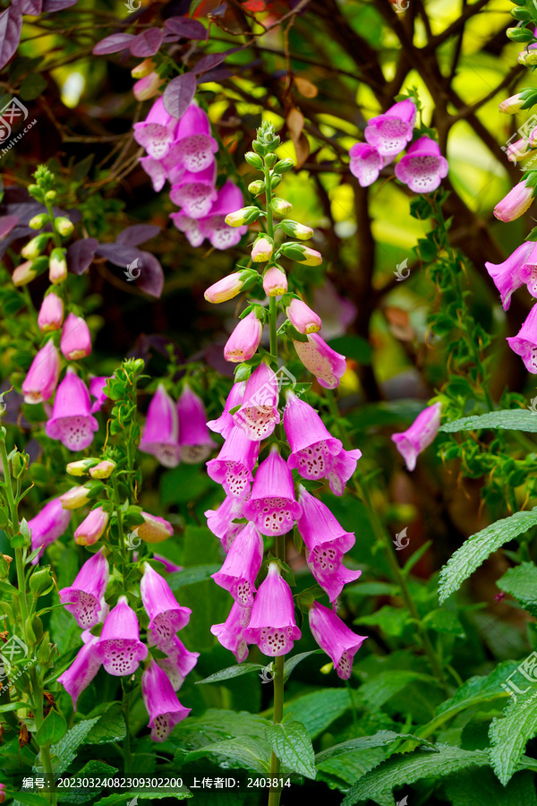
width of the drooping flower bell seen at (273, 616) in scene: 0.9in
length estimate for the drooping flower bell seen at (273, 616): 1.9in
